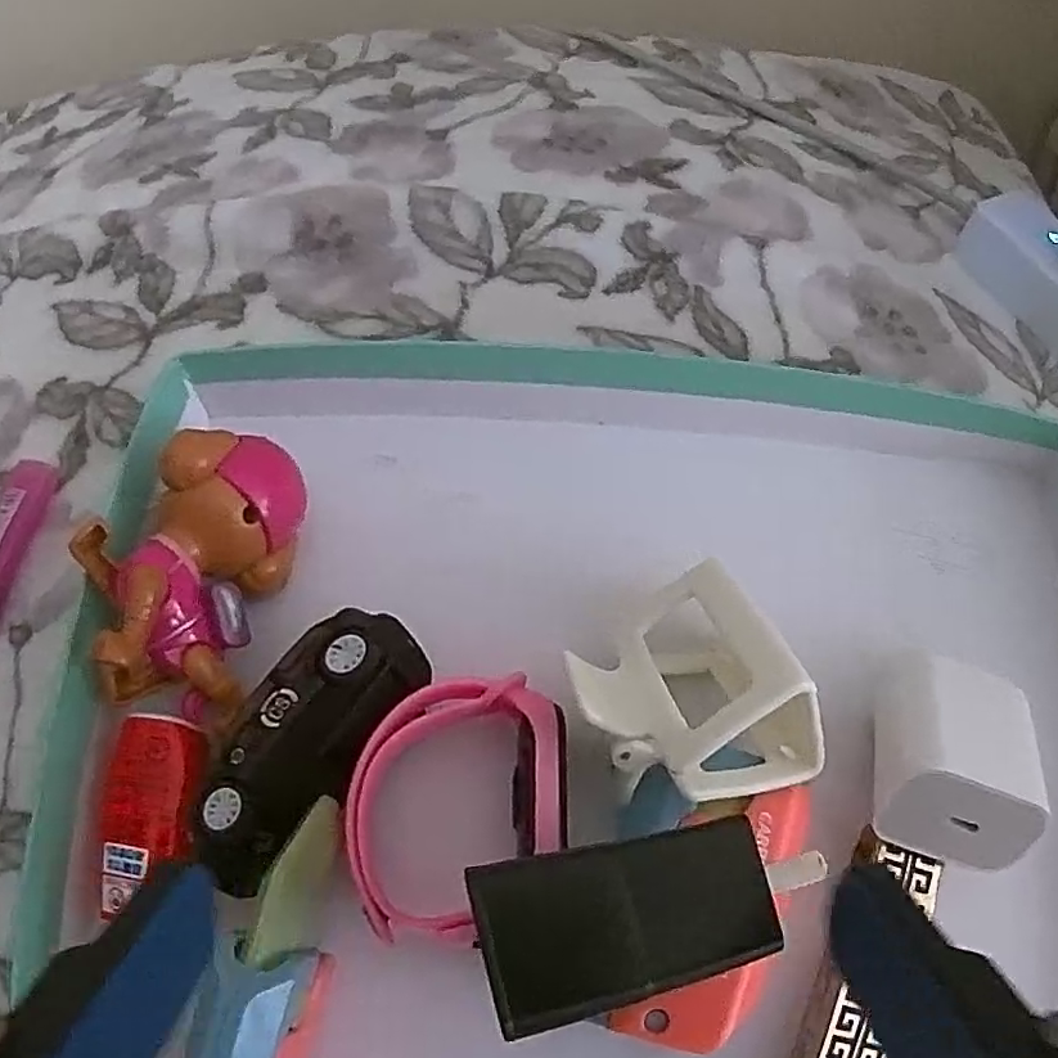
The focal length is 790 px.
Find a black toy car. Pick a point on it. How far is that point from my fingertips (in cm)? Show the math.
Where the fingertips would meet: pixel (520, 856), depth ≈ 12.9 cm
Black toy car: pixel (309, 735), depth ≈ 17.1 cm
Forward = object depth - fingertip depth = 17.1 - 12.9 = 4.2 cm
Right of the fingertips ≈ -4.7 cm
Down from the fingertips ≈ -1.5 cm
Straight-line distance = sqrt(forward^2 + right^2 + down^2) = sqrt(4.2^2 + (-4.7)^2 + (-1.5)^2) = 6.5 cm
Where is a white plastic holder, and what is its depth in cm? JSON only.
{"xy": [707, 687], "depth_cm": 17.3}
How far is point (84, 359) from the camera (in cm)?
25.7
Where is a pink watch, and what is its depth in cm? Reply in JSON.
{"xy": [463, 800], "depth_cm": 19.3}
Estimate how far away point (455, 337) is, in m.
0.254
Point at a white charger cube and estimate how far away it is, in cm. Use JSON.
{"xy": [955, 764], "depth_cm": 15.3}
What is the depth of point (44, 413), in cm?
24.8
